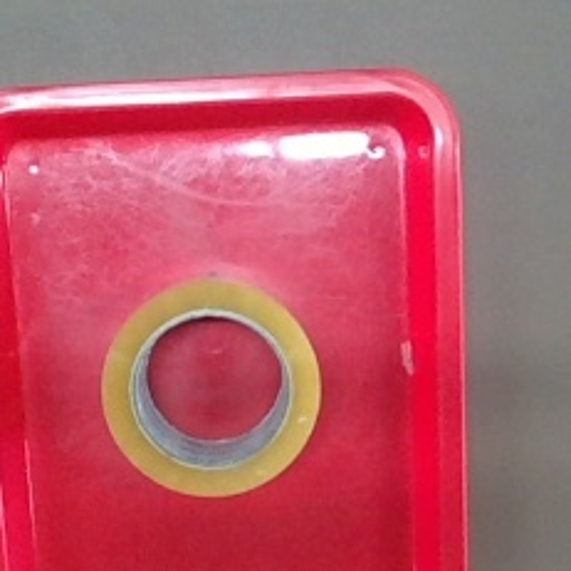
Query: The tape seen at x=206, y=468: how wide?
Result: 11.2 centimeters
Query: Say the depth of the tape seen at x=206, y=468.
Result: 49.3 centimeters
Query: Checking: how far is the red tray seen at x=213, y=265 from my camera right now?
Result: 53.0 centimeters
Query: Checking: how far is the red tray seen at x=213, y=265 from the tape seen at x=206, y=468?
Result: 11.4 centimeters
